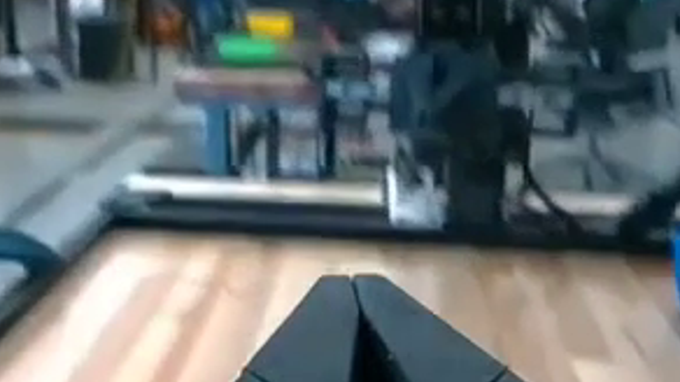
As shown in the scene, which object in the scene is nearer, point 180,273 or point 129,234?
point 180,273

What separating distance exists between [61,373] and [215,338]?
0.365ft

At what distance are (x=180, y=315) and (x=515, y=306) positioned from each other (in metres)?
0.27

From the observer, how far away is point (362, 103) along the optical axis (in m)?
0.58

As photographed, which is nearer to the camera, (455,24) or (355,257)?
(455,24)

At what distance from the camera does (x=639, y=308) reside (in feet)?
2.05

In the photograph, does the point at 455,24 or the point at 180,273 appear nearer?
the point at 455,24

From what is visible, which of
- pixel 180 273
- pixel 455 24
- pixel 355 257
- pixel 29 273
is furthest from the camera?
pixel 355 257

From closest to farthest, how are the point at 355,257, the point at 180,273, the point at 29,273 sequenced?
the point at 29,273
the point at 180,273
the point at 355,257

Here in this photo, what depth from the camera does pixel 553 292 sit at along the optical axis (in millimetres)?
650

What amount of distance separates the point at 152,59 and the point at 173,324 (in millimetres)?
4657

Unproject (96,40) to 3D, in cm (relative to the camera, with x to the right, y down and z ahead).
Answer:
(-163.7, -100.8, 494.7)

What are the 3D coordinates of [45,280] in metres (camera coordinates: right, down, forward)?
(-0.246, 0.075, 0.613)

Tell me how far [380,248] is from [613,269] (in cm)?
21.2

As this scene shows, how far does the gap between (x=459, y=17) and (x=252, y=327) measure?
27.5 centimetres

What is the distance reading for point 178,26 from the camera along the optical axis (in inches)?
191.56

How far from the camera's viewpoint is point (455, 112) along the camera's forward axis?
0.50 metres

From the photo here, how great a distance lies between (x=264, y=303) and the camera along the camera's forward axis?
2.008 feet

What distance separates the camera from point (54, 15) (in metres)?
4.74

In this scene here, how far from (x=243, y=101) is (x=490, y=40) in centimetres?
132.2

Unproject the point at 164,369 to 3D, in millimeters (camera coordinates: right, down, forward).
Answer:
(-121, 122, 511)

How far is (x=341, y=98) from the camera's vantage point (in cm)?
58.2

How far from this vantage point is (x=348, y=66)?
0.57m
